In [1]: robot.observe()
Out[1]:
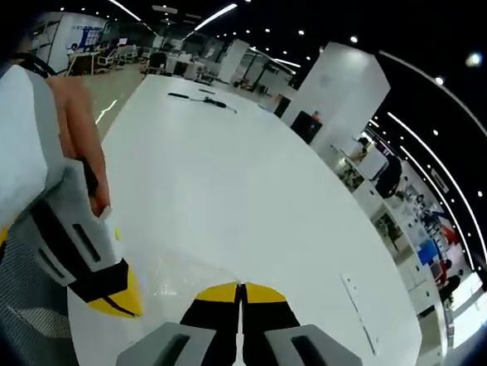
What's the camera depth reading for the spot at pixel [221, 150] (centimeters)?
55.3 centimeters

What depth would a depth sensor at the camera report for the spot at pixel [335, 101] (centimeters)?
208.7 centimeters

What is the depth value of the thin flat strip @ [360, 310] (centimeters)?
29.3 centimeters

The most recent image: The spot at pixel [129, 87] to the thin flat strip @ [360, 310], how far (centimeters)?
434.4 centimeters

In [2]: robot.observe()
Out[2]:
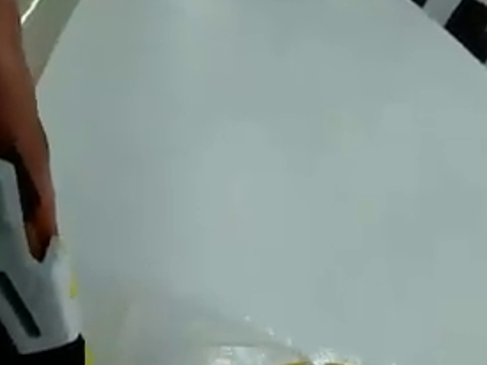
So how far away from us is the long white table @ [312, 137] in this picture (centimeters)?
42.0 centimeters

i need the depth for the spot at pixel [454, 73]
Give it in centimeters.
81.9 centimeters

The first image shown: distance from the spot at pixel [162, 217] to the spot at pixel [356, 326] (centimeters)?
51.7 centimeters

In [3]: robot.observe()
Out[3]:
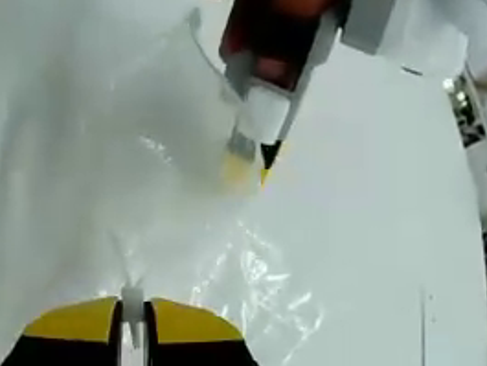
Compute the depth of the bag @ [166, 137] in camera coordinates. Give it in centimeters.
23.7 centimeters

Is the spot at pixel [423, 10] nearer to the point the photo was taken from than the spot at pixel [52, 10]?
yes

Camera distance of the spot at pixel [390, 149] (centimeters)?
51.8 centimeters

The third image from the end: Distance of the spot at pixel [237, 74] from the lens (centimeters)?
511.1 centimeters

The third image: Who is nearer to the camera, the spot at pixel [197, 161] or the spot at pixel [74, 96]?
the spot at pixel [74, 96]

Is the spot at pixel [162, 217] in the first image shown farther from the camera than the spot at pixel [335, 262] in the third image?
no

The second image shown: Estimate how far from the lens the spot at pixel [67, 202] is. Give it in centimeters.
27.1 centimeters

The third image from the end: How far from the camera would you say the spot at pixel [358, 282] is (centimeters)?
37.5 centimeters

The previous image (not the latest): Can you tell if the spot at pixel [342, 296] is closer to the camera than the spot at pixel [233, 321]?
no

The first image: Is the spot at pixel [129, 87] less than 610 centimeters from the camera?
yes

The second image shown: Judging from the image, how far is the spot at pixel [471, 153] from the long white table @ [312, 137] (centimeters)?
32.7 centimeters

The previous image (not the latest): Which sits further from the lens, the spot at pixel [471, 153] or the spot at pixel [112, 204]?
the spot at pixel [471, 153]

